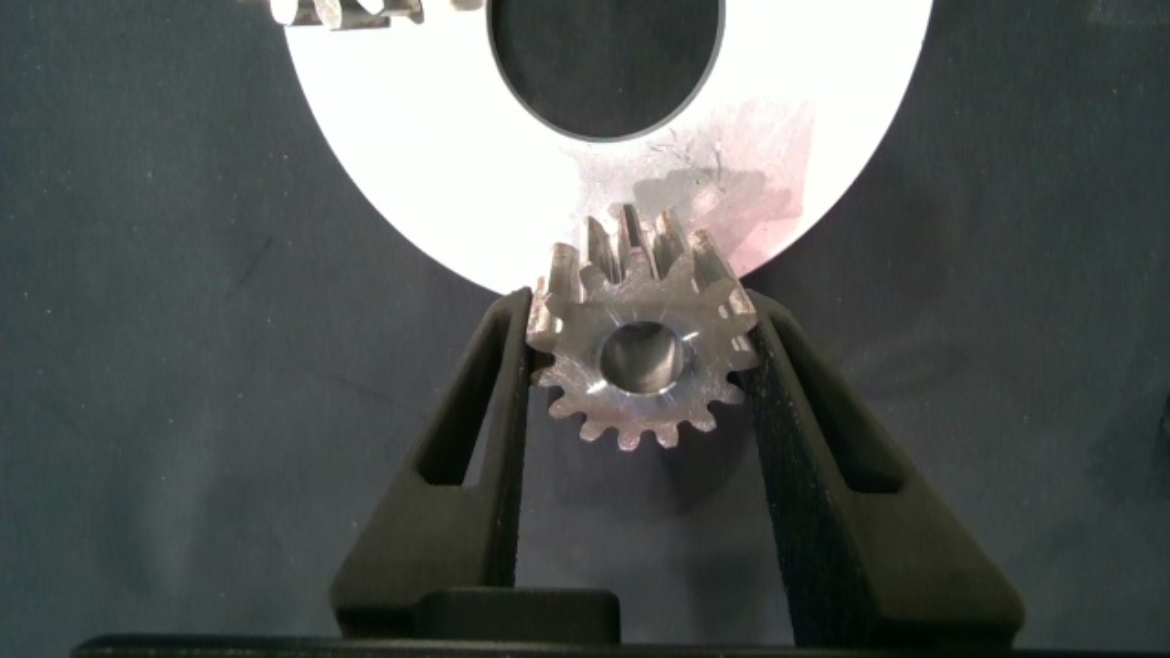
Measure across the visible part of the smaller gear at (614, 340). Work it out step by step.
True size: about 3.8 cm
Edges: (534, 379), (737, 283)
Apparent size = sqrt((737 - 534)^2 + (379 - 283)^2) = 225 px
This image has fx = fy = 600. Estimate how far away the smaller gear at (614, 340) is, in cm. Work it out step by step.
Distance from the camera = focal length * true size / apparent size = 600 * 3.8 / 225 = 10.1 cm
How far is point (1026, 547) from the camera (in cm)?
20.7
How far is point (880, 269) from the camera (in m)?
0.159
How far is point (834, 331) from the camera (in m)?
0.167
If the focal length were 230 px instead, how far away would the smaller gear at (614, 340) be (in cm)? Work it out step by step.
Distance from the camera = focal length * true size / apparent size = 230 * 3.8 / 225 = 3.9 cm
